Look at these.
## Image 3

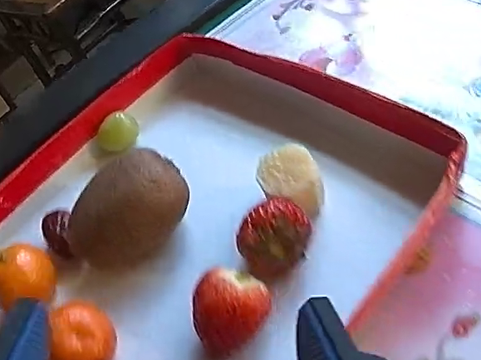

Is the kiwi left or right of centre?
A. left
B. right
A

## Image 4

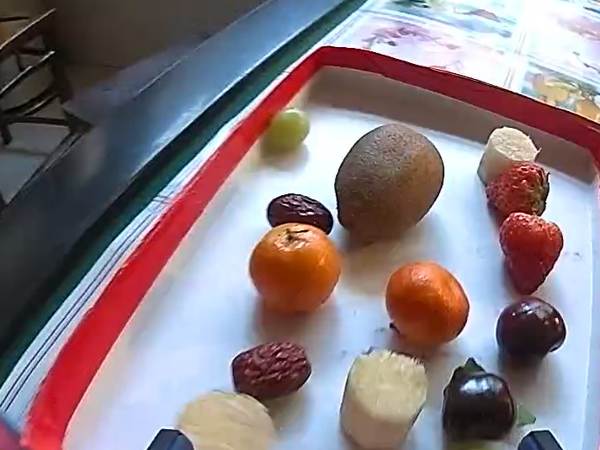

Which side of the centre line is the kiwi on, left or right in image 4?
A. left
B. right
B

